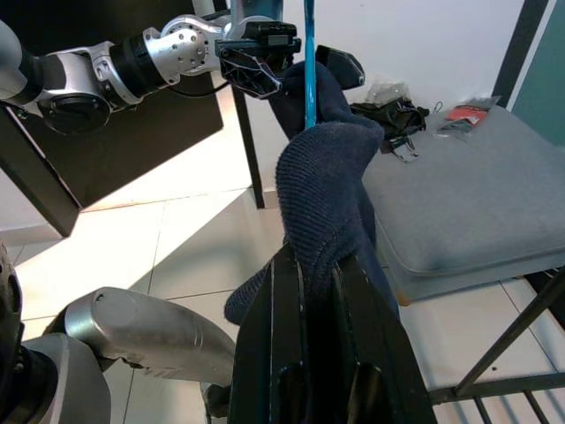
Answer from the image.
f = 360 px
range to point column 383, row 175: 0.897 m
closer: point column 516, row 92 or point column 41, row 344: point column 41, row 344
depth reading for point column 438, row 381: 0.835 m
point column 101, row 93 depth from viewpoint: 0.355 m
range to point column 310, row 243: 0.085 m
